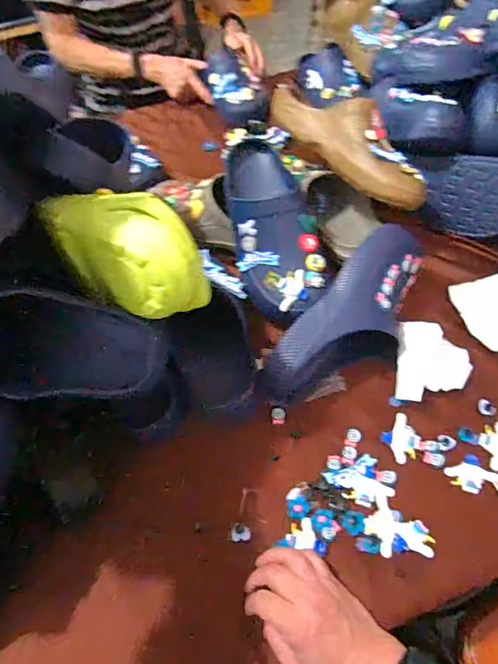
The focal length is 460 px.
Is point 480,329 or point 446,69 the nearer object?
point 480,329

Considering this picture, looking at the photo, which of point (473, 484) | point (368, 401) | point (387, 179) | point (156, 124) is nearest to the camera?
point (473, 484)

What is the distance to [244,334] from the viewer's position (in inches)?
23.59

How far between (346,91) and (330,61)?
4.08 inches

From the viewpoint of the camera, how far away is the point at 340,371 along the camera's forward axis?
1.967ft

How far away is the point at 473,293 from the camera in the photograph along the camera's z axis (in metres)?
0.643

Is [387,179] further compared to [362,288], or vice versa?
[387,179]

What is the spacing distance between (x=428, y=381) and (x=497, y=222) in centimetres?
30.6

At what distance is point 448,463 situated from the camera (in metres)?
0.518

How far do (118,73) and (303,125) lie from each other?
2.487ft

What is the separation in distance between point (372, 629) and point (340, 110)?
0.652 metres

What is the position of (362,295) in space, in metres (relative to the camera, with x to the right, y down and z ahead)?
(0.141, -0.045, 0.561)

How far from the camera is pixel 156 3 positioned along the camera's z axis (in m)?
1.167

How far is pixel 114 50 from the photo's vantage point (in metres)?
1.196

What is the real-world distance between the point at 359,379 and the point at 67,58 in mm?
1063

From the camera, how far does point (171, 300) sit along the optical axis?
1.341 ft

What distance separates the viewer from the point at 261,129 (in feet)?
3.336

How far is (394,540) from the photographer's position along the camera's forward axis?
1.546ft

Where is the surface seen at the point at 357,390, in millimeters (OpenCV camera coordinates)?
(142, 76, 591)

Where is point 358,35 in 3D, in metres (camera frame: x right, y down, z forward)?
(0.231, -0.617, 0.966)

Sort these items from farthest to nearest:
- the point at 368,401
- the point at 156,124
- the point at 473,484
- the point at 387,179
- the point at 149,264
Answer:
the point at 156,124
the point at 387,179
the point at 368,401
the point at 473,484
the point at 149,264

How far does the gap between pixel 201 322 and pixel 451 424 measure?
1.084 feet

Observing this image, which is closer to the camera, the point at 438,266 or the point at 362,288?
the point at 362,288
